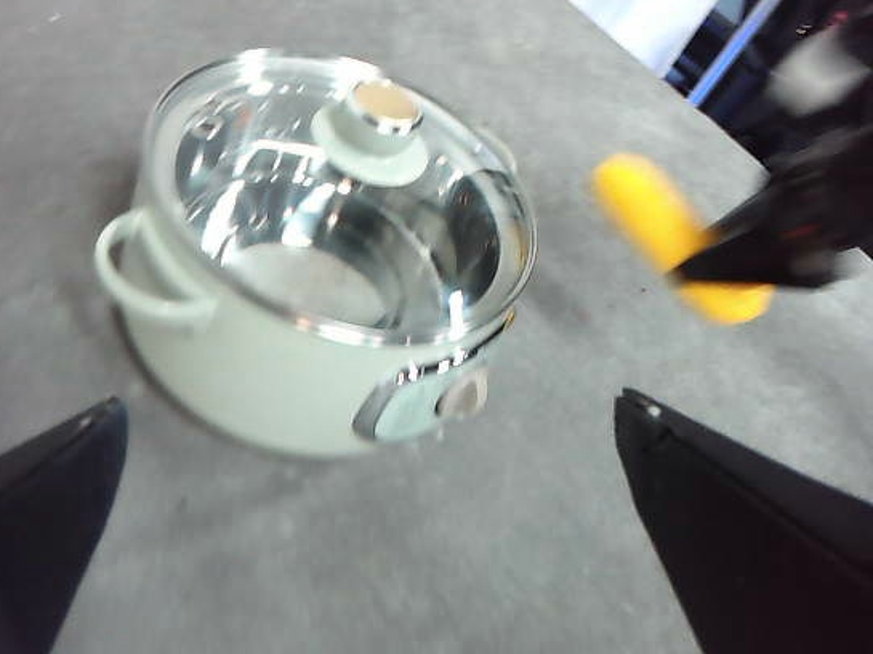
The approach depth from the fingertips to the pot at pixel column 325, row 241 is about 413 mm.
Only counting the approach direction, the lid is forward of the fingertip plane by 393 mm.
The lateral shift required before the jaws line up with the lid is 38 mm left.
Measured sideways from the fingers, the position of the pot is 36 mm left.
